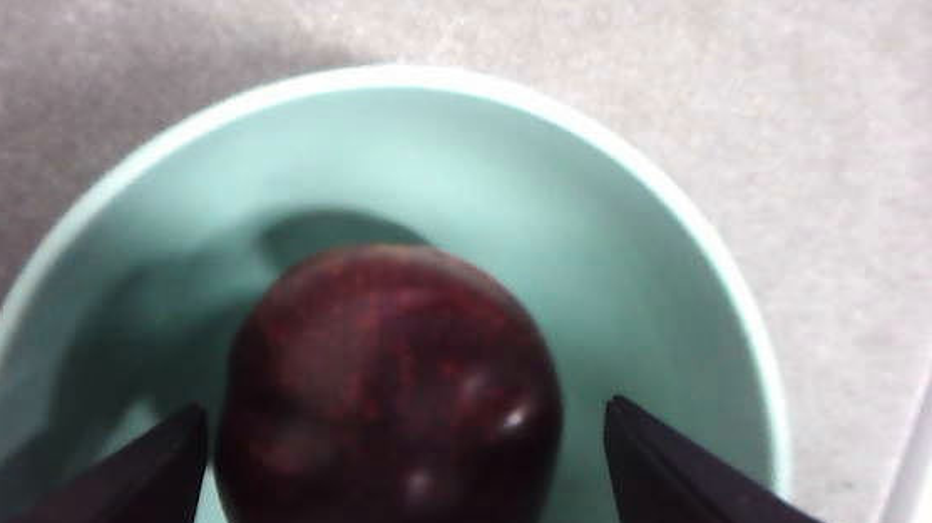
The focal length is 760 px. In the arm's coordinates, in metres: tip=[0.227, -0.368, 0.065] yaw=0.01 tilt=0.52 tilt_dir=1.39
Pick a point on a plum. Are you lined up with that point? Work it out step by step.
Plum: pixel (389, 458)
Where the gripper would land: (415, 422)
Error right in the image ≈ -0.006 m
Error up in the image ≈ -0.003 m
Image right, in the arm's axes = (cos(yaw), sin(yaw)) = (cos(0.01), sin(0.01)) = (1.000, 0.010)
Image up, in the arm's axes = (-sin(yaw), cos(yaw)) = (-0.010, 1.000)
Move = error right × image right + error up × image up = -0.006 × (1.000, 0.010) + (-0.003) × (-0.010, 1.000) = (-0.006, -0.003) m
Goal = tip + move = (0.227, -0.368) + (-0.006, -0.003) = (0.221, -0.371) m
Length of the move = √((-0.006)² + (-0.003)²) = 0.007 m
Lined up (within 0.02 m)? 0.007 < 0.02, so yes
